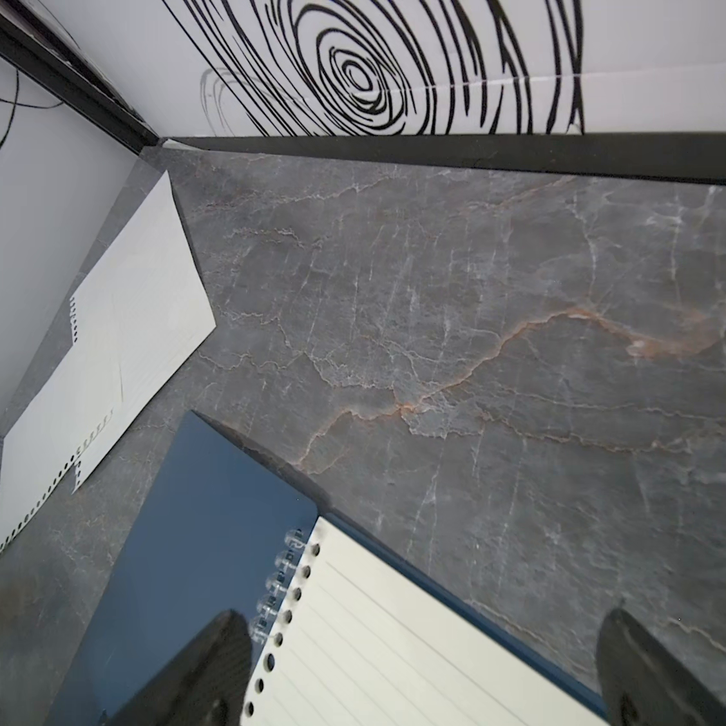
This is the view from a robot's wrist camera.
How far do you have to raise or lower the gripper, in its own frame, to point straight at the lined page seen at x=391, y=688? Down by 7.6 cm
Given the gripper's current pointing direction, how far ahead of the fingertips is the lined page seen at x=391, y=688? 3.3 cm
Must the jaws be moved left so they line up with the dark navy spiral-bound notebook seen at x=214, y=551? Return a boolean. True
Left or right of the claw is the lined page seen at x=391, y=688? Left
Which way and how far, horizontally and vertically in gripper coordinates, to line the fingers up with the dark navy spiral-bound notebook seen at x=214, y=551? Left by 11.3 cm / down by 9.0 cm
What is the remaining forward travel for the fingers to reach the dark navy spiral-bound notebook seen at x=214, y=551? 10.6 cm
